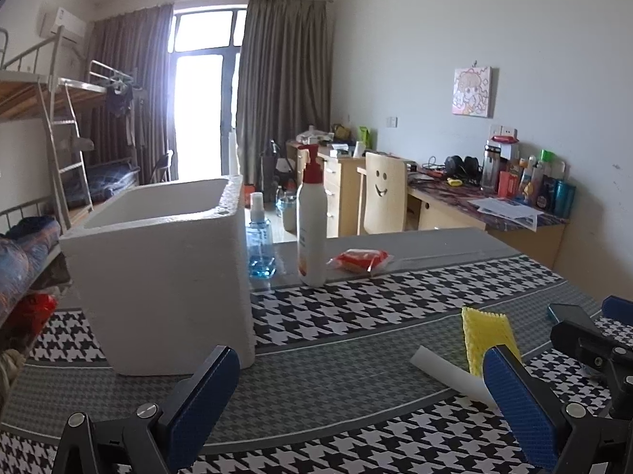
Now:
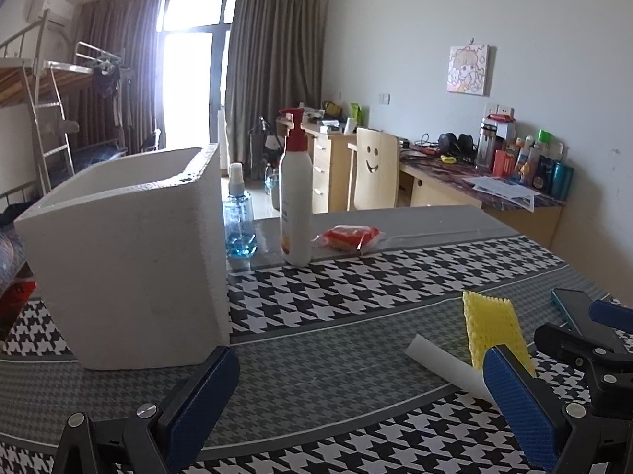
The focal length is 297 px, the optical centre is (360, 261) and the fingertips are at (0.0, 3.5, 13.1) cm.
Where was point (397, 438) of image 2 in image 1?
[402, 433]
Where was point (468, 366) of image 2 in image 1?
[467, 373]
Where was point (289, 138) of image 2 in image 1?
[306, 170]
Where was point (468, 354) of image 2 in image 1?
[466, 363]
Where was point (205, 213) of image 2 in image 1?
[239, 241]
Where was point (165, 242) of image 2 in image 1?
[205, 265]
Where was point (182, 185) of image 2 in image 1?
[221, 217]
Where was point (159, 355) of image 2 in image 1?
[190, 364]
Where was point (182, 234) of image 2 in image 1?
[220, 260]
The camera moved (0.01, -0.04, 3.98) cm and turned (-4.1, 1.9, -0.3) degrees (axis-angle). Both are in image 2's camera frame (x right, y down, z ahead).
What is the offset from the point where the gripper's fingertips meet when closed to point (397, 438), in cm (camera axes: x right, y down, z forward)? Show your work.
In image 1: (402, 433)
Lens distortion: large, but it mostly cancels out here
Without the rotation = (402, 433) rotated by (4.1, -1.9, 0.3) degrees = (390, 405)
Parallax in y = 405 - 438 = -33 px
Pixels from centre = 405 - 261 = 144 px
Depth = (focal length × move down - pixels from centre × move ahead) / parallax = (297 × (-0.04) - 144 × 3.98) / (-33) = (-11.88 - 573.12) / (-33) = -585 / (-33) = 17.7 cm
Right of the camera ≈ 2.5 cm
Down from the camera ≈ 12.2 cm
From the fingertips = (right, down, depth) - fingertips = (2.5, 12.2, 17.7) - (0.0, 3.5, 13.1) = (2.5, 8.7, 4.6) cm
Is that point where the fingertips would close? no
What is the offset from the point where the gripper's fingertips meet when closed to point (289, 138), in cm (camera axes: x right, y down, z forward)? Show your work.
In image 1: (306, 170)
Lens distortion: small
Without the rotation = (306, 170) rotated by (4.1, -1.9, 0.3) degrees = (295, 145)
Parallax in y = 145 - 138 = 7 px, too small to triangulate
Estimated depth ≈ 31.1 cm
Right of the camera ≈ -8.1 cm
Down from the camera ≈ -14.2 cm
From the fingertips = (right, down, depth) - fingertips = (-8.1, -14.2, 31.1) - (0.0, 3.5, 13.1) = (-8.1, -17.7, 18.0) cm
Is that point where the fingertips would close? no
